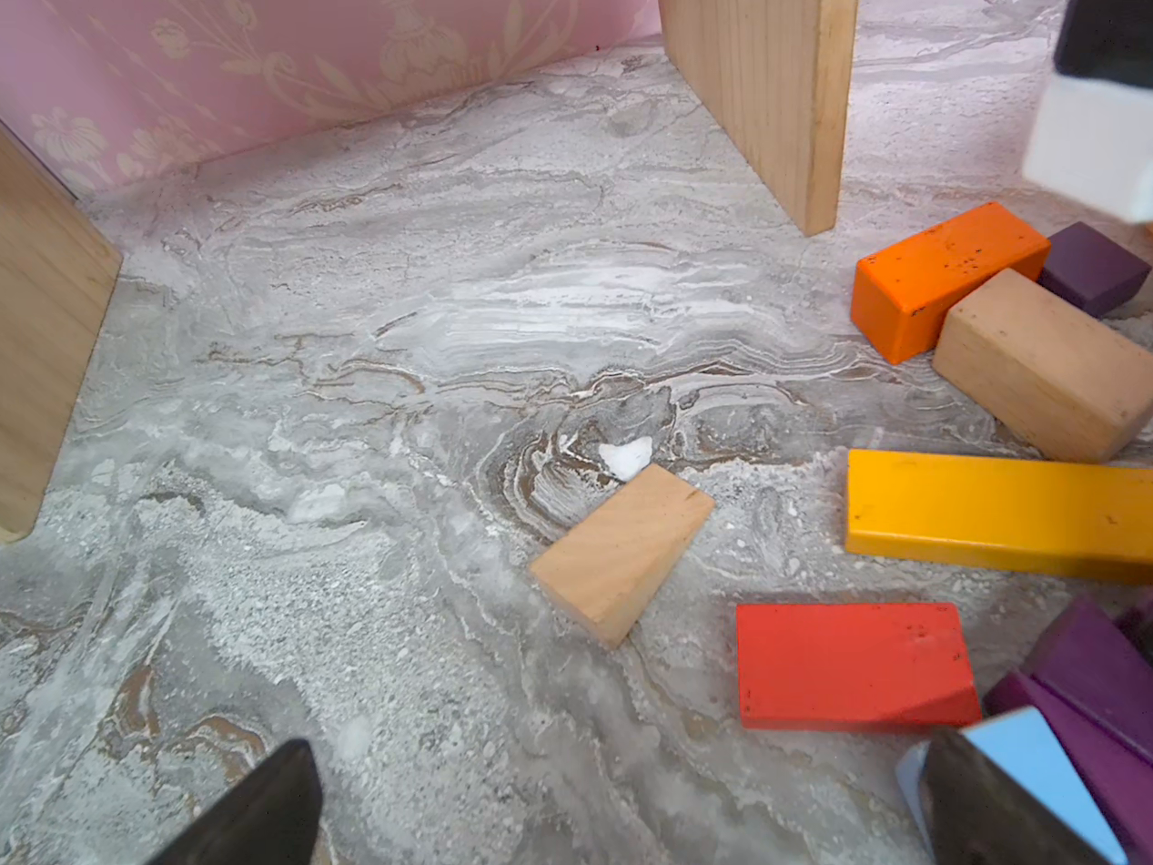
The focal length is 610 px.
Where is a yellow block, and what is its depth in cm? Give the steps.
Position in the image: (989, 513)
Edges: (1018, 570), (1027, 460)
Span in the image = sqrt((1027 - 1018)**2 + (570 - 460)**2) = 110 px
Physical span ~ 3.1 cm
Distance = focal length * physical span / span in the image = 610 * 3.1 / 110 = 17.2 cm
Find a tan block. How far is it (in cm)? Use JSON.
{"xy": [1075, 388], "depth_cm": 18.2}
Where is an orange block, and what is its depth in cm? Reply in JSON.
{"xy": [911, 281], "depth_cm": 21.8}
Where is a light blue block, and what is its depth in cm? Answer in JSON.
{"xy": [1014, 737], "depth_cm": 13.8}
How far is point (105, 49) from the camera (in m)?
0.424
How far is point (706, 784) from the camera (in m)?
0.171
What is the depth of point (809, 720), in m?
0.162
